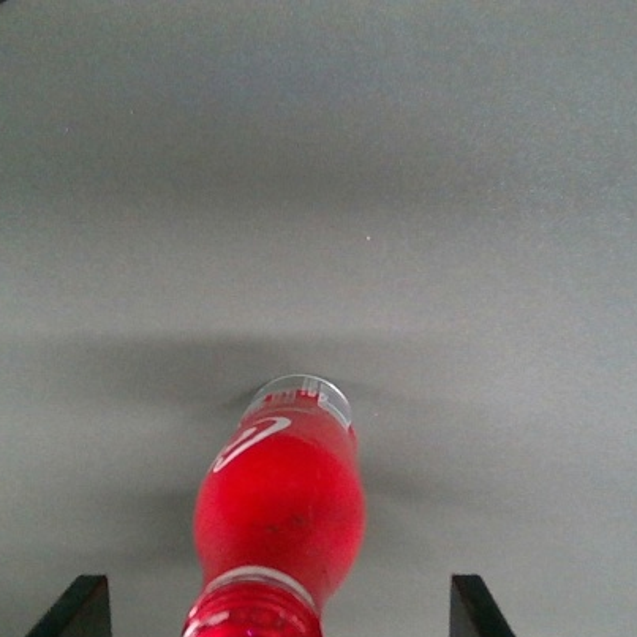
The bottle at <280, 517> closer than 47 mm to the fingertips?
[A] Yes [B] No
[A]
